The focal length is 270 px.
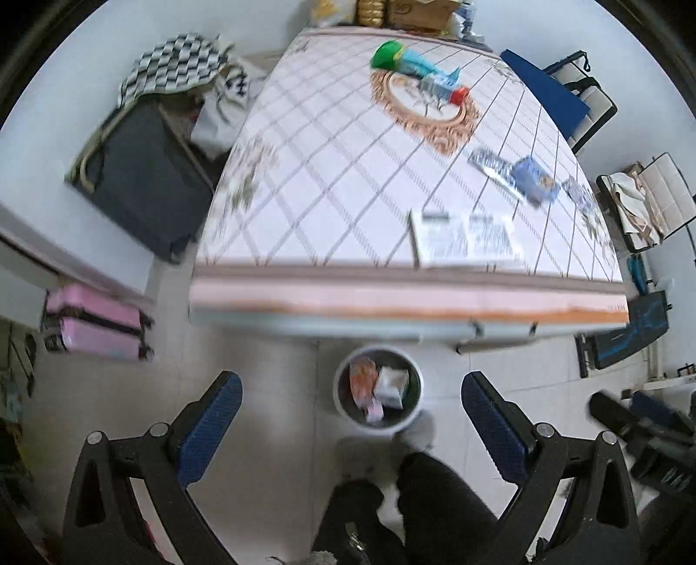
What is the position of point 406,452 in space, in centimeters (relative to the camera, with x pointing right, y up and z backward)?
(20.4, -57.5, -88.4)

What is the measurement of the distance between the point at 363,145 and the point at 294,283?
25.8 cm

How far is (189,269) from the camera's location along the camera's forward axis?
103.8 centimetres

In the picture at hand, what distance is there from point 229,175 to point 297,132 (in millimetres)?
139

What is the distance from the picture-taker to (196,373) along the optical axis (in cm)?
90.8

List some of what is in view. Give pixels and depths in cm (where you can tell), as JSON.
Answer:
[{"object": "green-and-blue bottle", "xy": [411, 65]}, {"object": "foil wrapper", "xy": [490, 164], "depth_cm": 39.2}, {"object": "dark case", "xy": [139, 178], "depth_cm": 66.2}, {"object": "table", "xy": [330, 204], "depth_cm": 34.0}, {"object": "pink suitcase", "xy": [98, 319]}, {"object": "blue packet", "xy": [533, 177], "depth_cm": 34.7}]

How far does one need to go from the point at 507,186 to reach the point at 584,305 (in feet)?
0.787

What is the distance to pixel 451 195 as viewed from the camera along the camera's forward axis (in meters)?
0.358

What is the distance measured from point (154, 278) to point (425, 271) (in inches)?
46.33

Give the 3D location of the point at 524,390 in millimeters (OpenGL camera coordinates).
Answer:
(767, -408, -977)

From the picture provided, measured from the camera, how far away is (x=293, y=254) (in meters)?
0.314

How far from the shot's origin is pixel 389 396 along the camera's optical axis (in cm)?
72.5

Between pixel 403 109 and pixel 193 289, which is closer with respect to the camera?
pixel 193 289

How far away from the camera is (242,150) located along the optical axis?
371 mm

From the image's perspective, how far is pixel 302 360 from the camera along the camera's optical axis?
96.4 cm

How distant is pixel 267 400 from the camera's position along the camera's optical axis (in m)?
0.908

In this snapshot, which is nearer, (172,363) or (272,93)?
(272,93)
